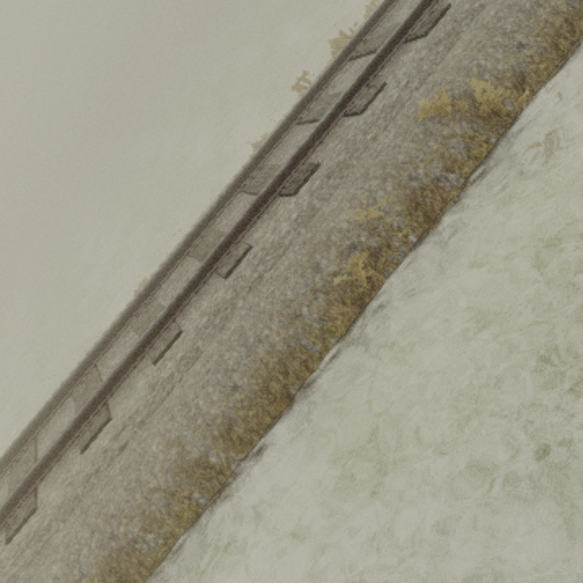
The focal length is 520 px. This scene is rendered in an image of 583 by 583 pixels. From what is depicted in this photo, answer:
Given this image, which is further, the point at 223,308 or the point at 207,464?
the point at 223,308

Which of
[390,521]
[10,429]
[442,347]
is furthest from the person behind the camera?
[10,429]

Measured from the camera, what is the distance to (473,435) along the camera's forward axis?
430 cm

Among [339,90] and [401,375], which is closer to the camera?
[401,375]

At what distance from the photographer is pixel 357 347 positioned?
553cm

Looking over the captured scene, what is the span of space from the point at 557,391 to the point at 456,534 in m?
1.40

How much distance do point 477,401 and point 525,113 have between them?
134 inches

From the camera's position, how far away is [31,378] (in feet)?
55.6

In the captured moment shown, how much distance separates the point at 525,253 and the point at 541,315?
0.90 meters

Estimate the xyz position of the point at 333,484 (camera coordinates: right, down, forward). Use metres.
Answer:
(0.43, 1.95, 5.07)

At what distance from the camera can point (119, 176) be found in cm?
3174

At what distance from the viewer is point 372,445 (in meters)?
5.04

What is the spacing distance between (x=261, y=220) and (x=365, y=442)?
349 cm

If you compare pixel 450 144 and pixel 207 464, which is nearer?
pixel 207 464

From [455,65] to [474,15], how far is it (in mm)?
1042

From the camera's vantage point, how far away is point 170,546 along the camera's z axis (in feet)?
17.2

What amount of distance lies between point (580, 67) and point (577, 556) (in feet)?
17.2

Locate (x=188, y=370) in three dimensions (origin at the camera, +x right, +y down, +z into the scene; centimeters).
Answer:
(-123, 97, 628)

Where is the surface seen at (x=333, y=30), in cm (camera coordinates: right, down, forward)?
(138, -821, 1739)

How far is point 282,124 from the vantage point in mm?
8779

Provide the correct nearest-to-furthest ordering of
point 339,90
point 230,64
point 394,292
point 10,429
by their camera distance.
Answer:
point 394,292
point 339,90
point 10,429
point 230,64

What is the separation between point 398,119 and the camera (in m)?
6.62

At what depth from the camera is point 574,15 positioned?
6.05 meters
